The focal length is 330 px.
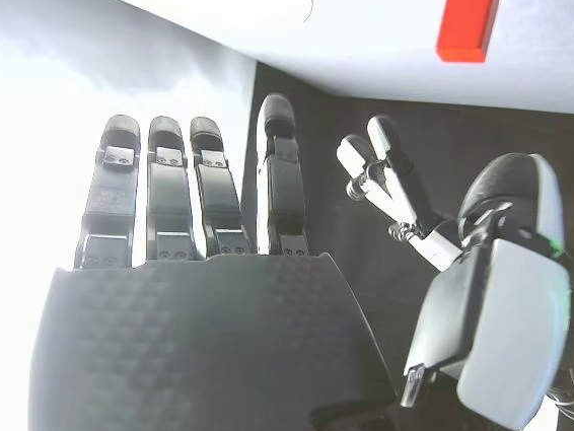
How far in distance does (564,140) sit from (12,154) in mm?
899

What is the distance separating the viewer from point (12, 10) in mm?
314

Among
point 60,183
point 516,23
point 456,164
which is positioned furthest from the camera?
point 456,164

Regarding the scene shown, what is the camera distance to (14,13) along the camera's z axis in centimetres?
31.6

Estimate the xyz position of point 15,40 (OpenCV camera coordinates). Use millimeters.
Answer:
(-276, -179, 323)

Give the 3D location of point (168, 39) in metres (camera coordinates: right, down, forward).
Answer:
(-0.155, -0.231, 0.433)

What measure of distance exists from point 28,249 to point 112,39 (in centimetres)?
27.0

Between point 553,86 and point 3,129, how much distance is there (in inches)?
26.52

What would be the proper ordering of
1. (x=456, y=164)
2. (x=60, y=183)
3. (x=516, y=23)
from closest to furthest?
(x=516, y=23), (x=60, y=183), (x=456, y=164)

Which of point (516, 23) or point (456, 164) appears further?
point (456, 164)

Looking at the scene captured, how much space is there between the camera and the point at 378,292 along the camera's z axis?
32.23 inches

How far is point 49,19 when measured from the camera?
33.9 centimetres

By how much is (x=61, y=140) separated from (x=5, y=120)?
0.055m

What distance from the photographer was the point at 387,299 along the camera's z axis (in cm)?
81.5

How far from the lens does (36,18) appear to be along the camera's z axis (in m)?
0.330

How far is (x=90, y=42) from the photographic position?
374 millimetres

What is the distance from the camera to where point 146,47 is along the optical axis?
0.417 metres

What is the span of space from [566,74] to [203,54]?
462mm

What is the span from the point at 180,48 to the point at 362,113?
0.436 metres

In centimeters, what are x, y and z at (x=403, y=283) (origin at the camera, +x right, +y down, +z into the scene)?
(29.6, 17.3, 80.9)

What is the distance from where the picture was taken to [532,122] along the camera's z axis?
641 millimetres

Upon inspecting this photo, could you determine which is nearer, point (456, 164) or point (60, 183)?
point (60, 183)
